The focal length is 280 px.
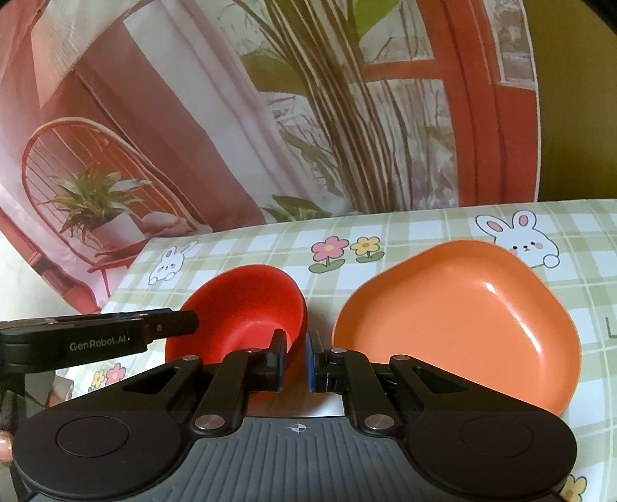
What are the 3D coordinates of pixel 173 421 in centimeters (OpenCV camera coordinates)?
(-2.7, 3.3, 5.4)

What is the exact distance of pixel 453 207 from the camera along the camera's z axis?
0.32m

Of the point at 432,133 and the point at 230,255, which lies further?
the point at 230,255

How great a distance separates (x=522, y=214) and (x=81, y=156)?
63.9 centimetres

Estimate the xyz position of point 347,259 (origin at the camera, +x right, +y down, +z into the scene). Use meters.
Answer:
(0.055, -0.012, 0.297)

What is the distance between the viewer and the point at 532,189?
9.86 inches

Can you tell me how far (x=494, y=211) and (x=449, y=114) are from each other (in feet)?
0.39

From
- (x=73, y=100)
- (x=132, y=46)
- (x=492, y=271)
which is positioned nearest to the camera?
(x=492, y=271)

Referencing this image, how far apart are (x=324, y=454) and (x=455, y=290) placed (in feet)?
0.65

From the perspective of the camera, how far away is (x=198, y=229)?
1.677 feet

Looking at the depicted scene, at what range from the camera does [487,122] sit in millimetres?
223

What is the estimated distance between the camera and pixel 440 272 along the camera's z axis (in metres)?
0.21

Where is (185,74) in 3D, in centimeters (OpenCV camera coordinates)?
(-12.5, -22.6, 26.1)

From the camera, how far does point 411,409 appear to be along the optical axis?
0.06m

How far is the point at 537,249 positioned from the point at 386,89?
216mm

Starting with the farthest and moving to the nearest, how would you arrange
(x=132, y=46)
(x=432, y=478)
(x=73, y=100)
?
1. (x=73, y=100)
2. (x=132, y=46)
3. (x=432, y=478)

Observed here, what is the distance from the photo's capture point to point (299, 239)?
350 mm

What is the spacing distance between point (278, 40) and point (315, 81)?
0.06 m

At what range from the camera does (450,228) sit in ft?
0.89

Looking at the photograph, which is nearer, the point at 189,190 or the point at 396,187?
the point at 396,187

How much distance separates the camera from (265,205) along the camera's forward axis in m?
0.43

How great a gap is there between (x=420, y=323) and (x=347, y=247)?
132 millimetres
